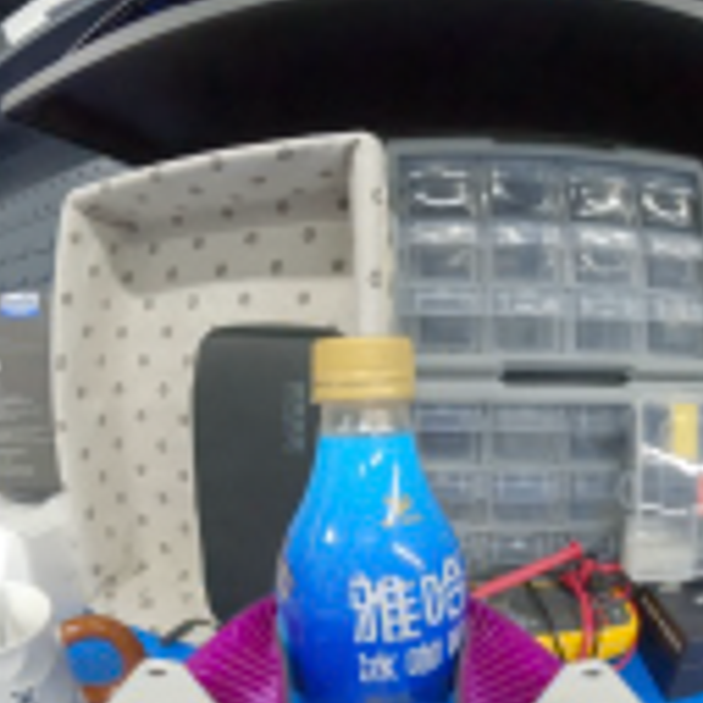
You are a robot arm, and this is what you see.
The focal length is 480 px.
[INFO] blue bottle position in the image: [379, 628]
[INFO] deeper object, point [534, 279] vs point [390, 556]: point [534, 279]
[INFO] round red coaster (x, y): No round red coaster in this image.
